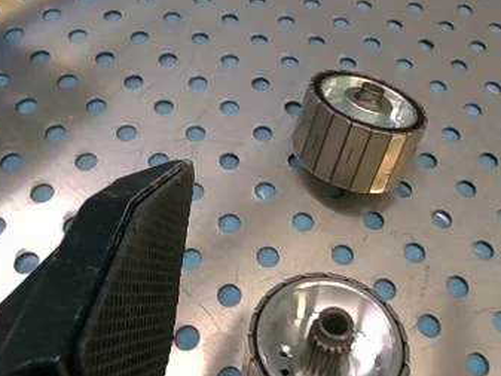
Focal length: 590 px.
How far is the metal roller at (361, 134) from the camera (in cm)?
17.2
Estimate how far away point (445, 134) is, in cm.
20.5
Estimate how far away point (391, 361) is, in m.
0.126
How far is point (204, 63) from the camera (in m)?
0.207
